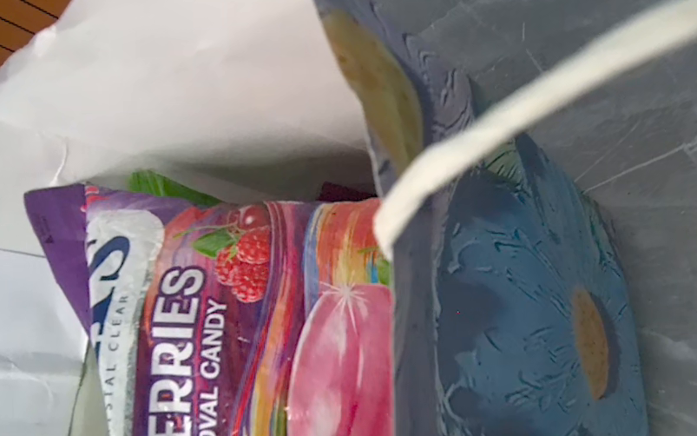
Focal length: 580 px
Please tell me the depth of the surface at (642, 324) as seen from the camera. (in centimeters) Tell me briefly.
Looks like 29.2 centimeters.

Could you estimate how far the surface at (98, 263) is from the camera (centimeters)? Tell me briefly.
It's about 16.6 centimeters away.

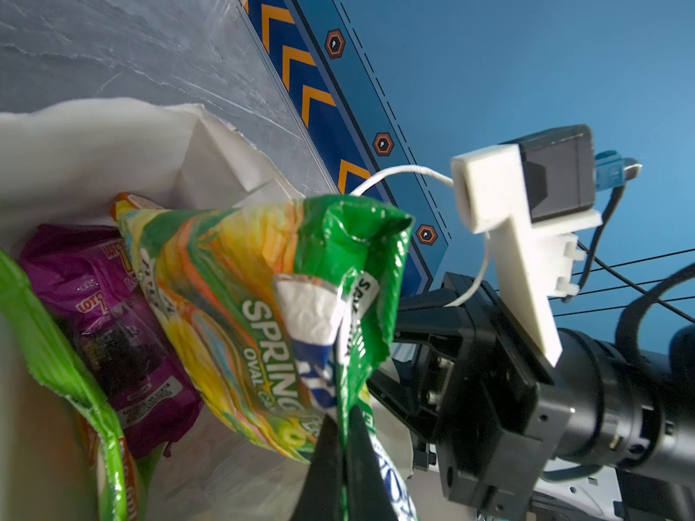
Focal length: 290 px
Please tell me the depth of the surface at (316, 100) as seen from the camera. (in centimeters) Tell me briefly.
Looks like 62.5 centimeters.

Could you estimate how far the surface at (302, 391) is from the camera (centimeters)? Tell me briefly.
It's about 9.1 centimeters away.

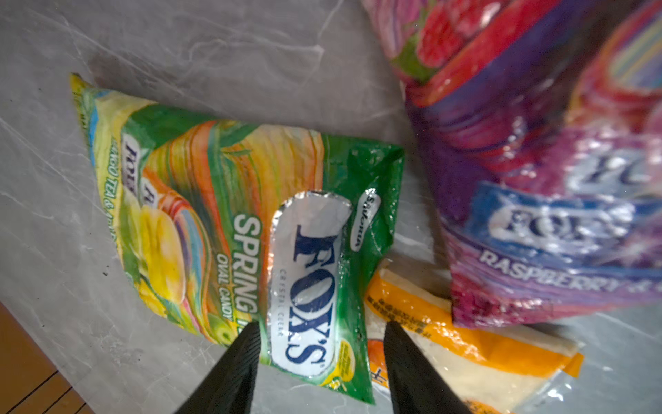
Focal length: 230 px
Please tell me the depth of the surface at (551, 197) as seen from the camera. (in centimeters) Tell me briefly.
Looks like 5.3 centimeters.

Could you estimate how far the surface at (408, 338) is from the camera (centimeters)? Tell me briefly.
It's about 8.1 centimeters away.

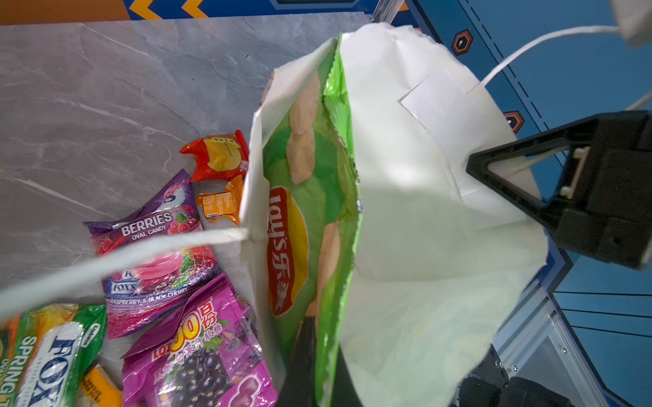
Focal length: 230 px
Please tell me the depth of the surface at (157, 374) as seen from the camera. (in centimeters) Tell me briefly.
Looks like 23.0 centimeters.

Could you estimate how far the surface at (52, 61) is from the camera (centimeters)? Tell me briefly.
It's about 33.9 centimeters away.

